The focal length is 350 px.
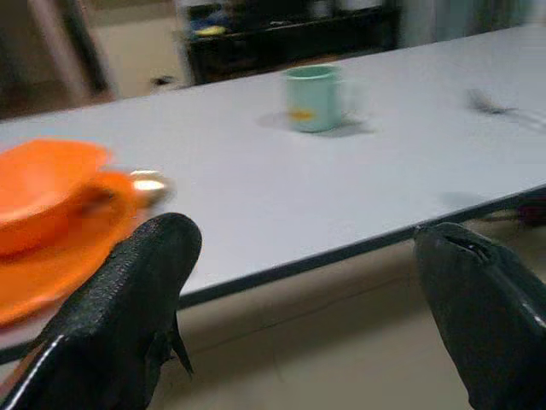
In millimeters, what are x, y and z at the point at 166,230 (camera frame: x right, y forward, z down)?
(-27, 86, 6)

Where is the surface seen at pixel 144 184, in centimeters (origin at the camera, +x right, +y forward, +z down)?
(-14.0, 36.7, -2.2)

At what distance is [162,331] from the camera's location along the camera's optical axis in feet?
0.24

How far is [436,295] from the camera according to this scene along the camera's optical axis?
87mm

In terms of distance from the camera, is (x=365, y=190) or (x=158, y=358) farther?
(x=365, y=190)

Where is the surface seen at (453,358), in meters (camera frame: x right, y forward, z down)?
(0.041, 0.080, 0.035)

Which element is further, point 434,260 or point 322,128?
point 322,128

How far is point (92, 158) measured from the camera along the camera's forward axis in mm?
354

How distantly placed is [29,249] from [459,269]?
1.140 ft

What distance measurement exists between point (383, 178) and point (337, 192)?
0.06 m

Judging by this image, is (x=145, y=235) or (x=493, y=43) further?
(x=493, y=43)

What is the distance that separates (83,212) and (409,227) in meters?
0.32

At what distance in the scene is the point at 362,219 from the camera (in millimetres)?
312

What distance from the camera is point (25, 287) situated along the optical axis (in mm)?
271

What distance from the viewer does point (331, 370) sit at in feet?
2.88

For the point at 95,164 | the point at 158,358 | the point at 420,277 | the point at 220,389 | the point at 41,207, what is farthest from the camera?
the point at 220,389

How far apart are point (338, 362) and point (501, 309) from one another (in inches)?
36.28

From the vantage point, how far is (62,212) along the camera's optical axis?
11.64 inches

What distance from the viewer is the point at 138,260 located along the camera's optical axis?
0.232 ft

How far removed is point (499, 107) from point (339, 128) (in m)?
0.22

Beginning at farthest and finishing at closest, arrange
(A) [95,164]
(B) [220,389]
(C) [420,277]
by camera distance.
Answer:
(B) [220,389] → (A) [95,164] → (C) [420,277]

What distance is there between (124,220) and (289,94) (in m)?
0.28

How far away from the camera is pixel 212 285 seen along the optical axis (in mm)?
262
